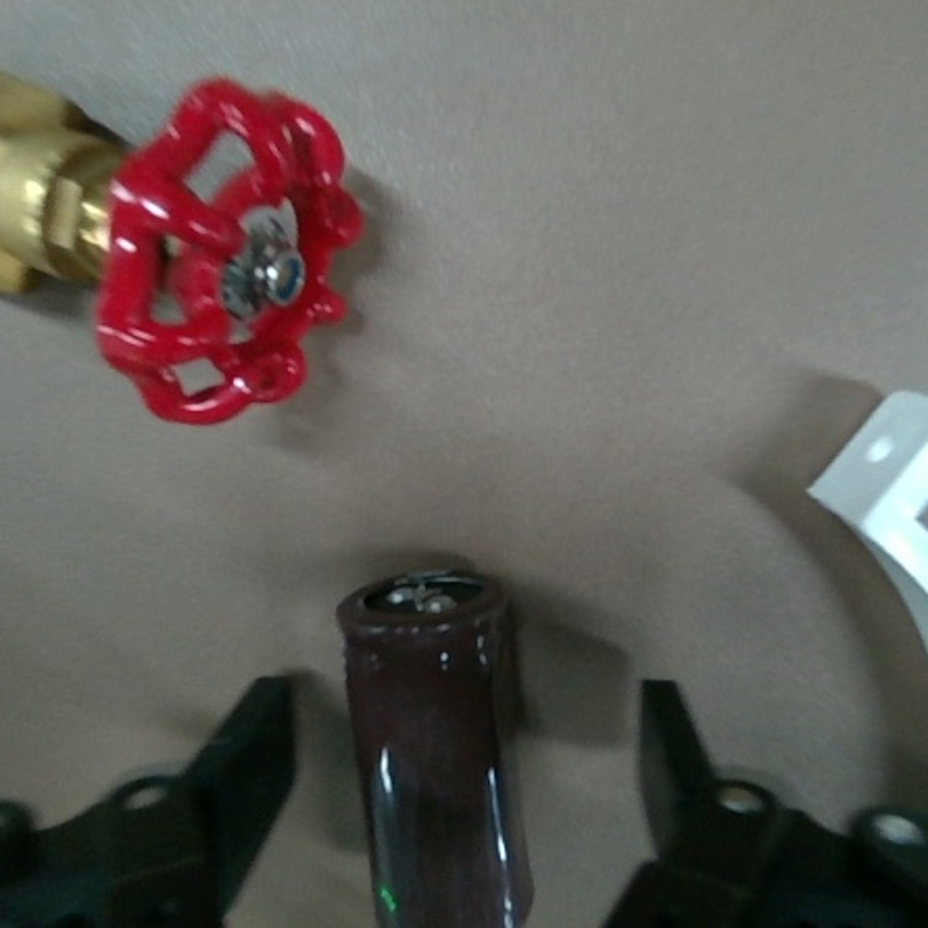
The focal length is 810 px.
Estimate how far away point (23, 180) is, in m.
0.120
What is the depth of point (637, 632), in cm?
15.8
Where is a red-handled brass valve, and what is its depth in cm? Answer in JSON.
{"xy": [178, 240], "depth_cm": 10.4}
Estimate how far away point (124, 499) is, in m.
0.152
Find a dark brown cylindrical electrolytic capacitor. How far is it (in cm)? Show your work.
Position in the image: (436, 728)
Opposite edges: (358, 761), (511, 744)
Apparent size = sqrt((511 - 358)^2 + (761 - 744)^2) = 154 px
Physical size: about 2.6 cm
Distance = focal length * physical size / apparent size = 810 * 2.6 / 154 = 13.7 cm
